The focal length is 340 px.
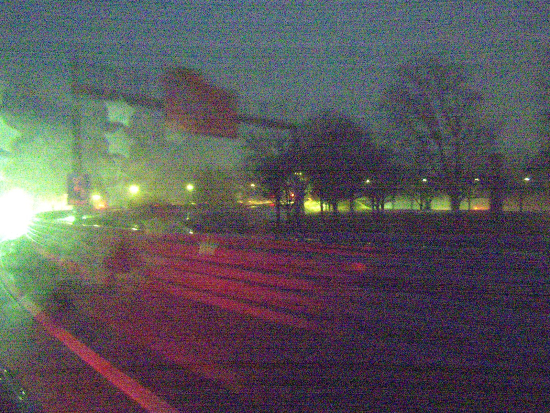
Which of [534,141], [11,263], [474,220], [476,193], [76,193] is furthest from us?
[474,220]

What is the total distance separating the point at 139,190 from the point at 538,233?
32400 millimetres

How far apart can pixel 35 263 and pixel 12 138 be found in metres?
5.70

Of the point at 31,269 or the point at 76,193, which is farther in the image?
the point at 76,193

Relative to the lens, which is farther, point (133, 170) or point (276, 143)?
point (276, 143)

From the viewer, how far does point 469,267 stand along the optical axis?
468 cm

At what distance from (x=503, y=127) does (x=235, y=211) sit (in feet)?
169

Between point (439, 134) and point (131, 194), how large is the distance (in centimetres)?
3513

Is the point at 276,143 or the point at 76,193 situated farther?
the point at 276,143

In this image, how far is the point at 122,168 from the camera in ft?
46.2

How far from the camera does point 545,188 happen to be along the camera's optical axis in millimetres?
19078

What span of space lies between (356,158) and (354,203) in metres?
4.50

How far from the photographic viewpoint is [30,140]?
12463mm

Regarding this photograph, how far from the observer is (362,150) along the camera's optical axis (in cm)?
2653

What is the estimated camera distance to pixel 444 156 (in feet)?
128

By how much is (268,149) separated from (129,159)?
27115 millimetres

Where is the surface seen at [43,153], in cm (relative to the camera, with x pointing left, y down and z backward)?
(872, -193, -1295)

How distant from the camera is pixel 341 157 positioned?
25.5m

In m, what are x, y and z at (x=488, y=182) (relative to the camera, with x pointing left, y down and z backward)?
(-16.49, -1.82, -26.36)

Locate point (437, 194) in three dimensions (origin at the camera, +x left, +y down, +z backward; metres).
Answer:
(-16.12, -1.11, -34.02)

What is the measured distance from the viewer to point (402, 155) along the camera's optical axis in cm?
3886

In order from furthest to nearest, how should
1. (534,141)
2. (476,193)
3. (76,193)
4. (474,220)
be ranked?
(474,220) > (476,193) > (534,141) > (76,193)

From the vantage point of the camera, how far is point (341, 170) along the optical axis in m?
31.8
